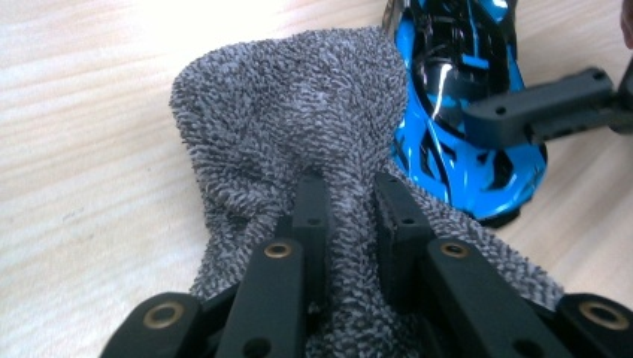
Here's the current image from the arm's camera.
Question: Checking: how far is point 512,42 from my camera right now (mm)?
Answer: approximately 157 mm

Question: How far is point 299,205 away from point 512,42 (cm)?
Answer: approximately 14.8 cm

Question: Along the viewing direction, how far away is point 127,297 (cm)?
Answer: approximately 10.4 cm

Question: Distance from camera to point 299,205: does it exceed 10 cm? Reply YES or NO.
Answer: NO

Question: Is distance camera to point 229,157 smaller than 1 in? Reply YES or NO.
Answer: NO

